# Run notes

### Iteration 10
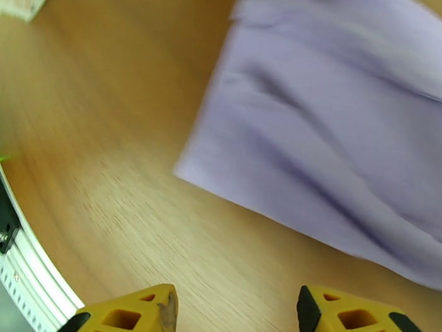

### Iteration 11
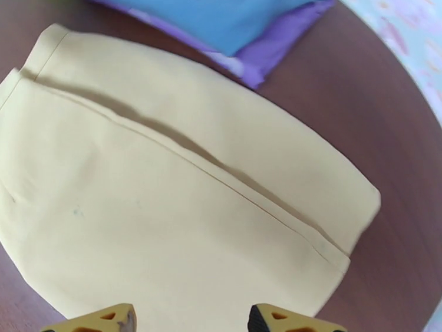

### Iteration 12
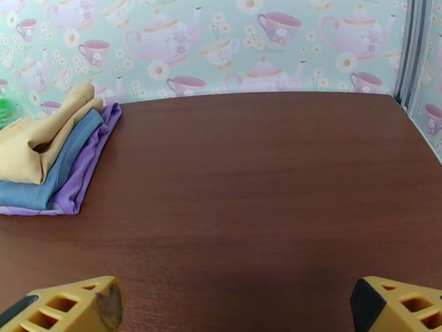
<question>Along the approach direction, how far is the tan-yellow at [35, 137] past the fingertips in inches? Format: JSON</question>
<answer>{"estimate_in": 5.5}</answer>
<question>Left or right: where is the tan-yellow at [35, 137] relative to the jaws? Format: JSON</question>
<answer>{"estimate": "left"}</answer>
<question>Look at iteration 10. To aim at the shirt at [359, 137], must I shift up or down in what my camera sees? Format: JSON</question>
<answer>{"estimate": "up"}</answer>
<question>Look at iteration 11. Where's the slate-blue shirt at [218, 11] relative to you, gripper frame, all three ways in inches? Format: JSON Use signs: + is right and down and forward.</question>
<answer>{"right_in": 0.5, "down_in": -5.2, "forward_in": 5.5}</answer>
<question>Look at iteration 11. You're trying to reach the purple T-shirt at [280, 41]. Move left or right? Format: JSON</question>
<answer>{"estimate": "right"}</answer>
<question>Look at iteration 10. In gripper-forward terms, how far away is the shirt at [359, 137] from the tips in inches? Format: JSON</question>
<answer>{"estimate_in": 4.5}</answer>
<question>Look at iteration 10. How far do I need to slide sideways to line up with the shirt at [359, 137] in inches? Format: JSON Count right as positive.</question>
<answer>{"right_in": 3.4}</answer>
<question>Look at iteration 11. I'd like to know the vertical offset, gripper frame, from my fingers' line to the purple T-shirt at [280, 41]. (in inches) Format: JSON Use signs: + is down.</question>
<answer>{"down_in": -4.6}</answer>
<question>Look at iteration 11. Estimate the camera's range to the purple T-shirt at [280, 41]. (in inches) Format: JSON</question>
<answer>{"estimate_in": 7.4}</answer>
